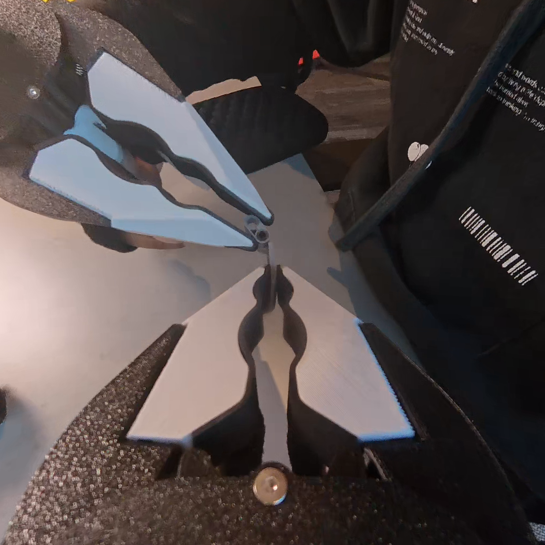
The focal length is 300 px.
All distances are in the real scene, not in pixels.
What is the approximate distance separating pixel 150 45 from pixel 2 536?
1.086 ft

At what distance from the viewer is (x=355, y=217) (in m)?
0.238

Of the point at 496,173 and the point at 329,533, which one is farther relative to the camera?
the point at 496,173

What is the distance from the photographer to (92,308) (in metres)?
0.222

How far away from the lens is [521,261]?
0.137 metres

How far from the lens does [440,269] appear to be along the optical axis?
0.583 ft

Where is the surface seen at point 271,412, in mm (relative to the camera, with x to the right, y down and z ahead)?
(0, 93, 183)

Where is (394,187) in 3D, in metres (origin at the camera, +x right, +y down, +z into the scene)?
(0.078, -0.051, 0.190)

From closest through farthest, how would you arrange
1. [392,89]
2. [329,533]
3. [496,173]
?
[329,533] → [496,173] → [392,89]

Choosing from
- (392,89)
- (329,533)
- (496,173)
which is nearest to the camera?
(329,533)

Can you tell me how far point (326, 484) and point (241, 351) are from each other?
43mm

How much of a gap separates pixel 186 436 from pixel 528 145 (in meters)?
0.175

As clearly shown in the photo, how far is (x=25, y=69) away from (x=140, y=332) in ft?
0.494

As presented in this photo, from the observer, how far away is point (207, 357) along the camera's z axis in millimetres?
82

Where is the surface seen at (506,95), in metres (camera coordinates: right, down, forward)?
(0.108, -0.079, 0.142)

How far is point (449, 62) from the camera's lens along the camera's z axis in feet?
0.553

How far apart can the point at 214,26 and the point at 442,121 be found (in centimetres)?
21.8

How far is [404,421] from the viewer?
6.3 cm

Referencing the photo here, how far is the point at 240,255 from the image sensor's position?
0.262 m

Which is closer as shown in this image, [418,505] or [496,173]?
[418,505]

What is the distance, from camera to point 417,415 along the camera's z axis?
0.065 meters
